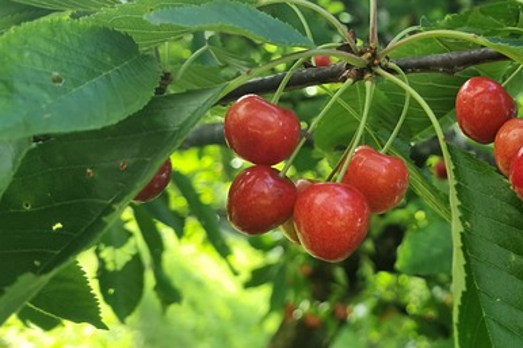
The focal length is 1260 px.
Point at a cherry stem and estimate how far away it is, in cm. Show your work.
Location: (359, 127)
Opposite edges: (339, 182), (371, 79)
Apparent size = sqrt((371 - 339)**2 + (182 - 79)**2) = 108 px
True size ~ 2.9 cm
Depth = focal length * true size / apparent size = 1260 * 2.9 / 108 = 33.8 cm
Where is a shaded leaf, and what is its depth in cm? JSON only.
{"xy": [156, 2], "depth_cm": 30.8}
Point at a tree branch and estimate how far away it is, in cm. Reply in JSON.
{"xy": [489, 56], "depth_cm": 35.3}
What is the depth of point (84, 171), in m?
0.284
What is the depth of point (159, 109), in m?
0.295
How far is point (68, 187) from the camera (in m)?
0.282
